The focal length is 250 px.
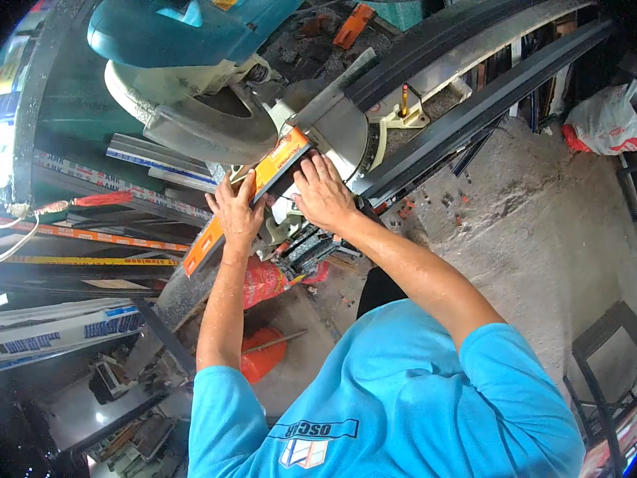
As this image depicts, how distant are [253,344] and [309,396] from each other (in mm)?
1160

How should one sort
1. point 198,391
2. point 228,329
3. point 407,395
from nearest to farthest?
point 407,395 < point 198,391 < point 228,329

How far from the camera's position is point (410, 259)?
1.129 ft

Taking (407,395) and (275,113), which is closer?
(407,395)

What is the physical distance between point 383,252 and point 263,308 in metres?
1.17

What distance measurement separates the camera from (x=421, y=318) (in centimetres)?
40.0

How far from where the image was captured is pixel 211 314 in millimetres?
371

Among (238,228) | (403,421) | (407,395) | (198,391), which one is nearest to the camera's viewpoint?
(403,421)

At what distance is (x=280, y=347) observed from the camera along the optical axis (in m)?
1.46

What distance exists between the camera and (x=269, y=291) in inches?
43.52

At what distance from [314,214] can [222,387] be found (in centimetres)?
32.9

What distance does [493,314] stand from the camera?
0.25 metres

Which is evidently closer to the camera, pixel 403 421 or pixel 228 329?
pixel 403 421

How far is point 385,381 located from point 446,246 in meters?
1.08

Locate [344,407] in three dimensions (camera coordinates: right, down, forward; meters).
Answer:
(0.032, 0.202, 0.243)

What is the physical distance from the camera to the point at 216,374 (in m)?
0.28

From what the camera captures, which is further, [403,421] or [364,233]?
[364,233]

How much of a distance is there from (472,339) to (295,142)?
17.00 inches

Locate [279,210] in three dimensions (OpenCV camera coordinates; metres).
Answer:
(-0.086, -0.063, 0.534)

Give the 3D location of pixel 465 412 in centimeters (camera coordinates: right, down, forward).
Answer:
(14.5, 16.5, 15.9)

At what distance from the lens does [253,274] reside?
1.03m

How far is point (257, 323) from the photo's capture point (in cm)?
135.1

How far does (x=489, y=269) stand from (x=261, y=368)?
1.42 meters
